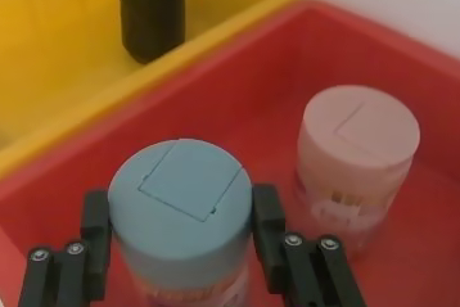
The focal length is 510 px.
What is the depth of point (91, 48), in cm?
39.6
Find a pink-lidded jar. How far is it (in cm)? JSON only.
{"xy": [360, 131], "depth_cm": 21.7}
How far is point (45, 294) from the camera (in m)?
0.138
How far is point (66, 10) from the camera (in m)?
0.407
